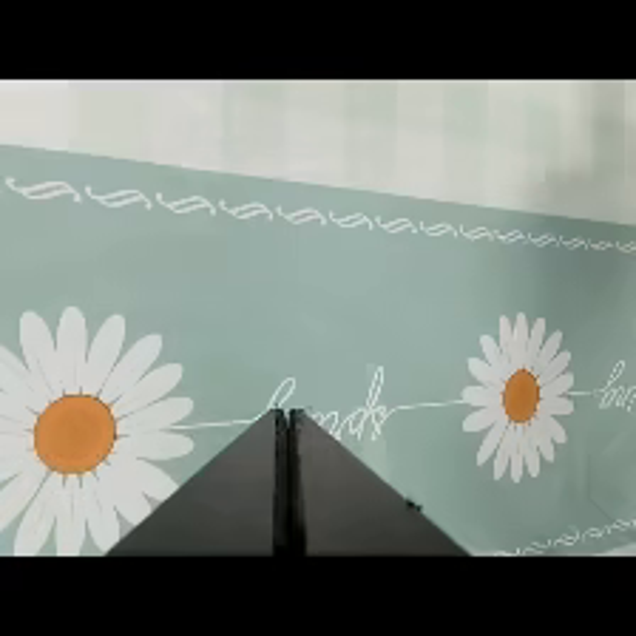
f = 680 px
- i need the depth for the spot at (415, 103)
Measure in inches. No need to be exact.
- The spot at (415, 103) appears at a camera distance of 17 in.
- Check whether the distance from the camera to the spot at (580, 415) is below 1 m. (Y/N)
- Y
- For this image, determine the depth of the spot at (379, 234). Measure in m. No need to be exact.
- The spot at (379, 234) sits 0.42 m from the camera.
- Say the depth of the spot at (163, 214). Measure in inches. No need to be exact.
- From the lens, the spot at (163, 214) is about 14 in away.
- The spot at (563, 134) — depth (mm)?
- The spot at (563, 134) has a depth from the camera of 520 mm.
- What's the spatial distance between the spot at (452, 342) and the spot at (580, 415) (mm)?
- The actual distance between the spot at (452, 342) and the spot at (580, 415) is close to 153 mm.
